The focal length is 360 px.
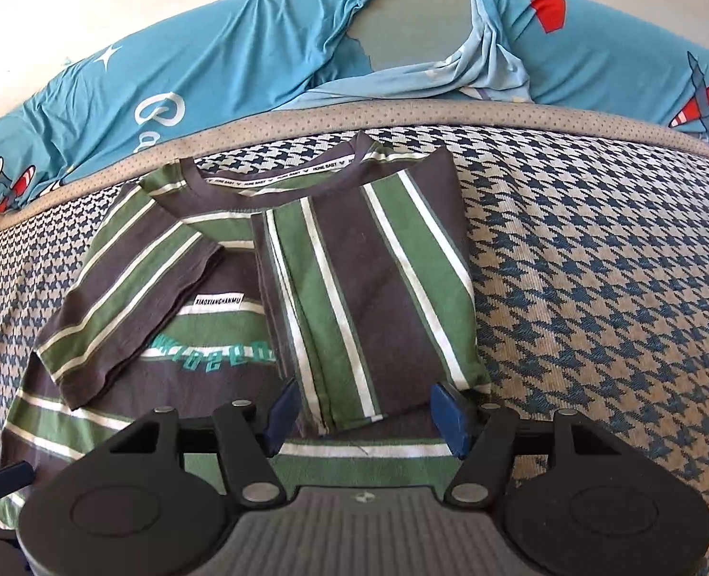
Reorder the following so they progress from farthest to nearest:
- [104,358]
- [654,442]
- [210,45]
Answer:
[210,45] → [104,358] → [654,442]

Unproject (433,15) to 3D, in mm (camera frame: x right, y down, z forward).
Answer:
(83, -298, 298)

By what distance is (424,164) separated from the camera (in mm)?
262

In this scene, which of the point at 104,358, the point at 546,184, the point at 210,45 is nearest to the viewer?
the point at 104,358

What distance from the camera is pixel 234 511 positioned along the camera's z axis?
0.165 feet

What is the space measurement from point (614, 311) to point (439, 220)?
137mm

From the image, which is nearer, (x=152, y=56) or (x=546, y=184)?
(x=546, y=184)

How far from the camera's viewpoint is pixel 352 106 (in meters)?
0.342

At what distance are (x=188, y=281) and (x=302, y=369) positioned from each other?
11.3 centimetres

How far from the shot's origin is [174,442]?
0.069 meters

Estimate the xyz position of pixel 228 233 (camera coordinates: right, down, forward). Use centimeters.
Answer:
(-9.7, -4.3, 26.1)

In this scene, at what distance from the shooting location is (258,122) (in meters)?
0.352

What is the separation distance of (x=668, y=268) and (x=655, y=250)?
19 mm

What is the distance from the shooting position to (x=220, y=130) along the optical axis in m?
0.359

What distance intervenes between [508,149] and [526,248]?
13.2 cm

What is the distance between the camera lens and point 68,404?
0.593 feet

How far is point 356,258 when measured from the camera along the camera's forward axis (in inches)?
9.12

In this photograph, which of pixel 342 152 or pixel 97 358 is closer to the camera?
pixel 97 358

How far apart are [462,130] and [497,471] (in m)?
0.342

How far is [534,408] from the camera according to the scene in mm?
166

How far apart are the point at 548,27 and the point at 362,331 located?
1.339ft

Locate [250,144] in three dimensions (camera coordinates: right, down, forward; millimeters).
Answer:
(-114, -157, 358)

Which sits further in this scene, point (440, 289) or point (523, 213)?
point (523, 213)
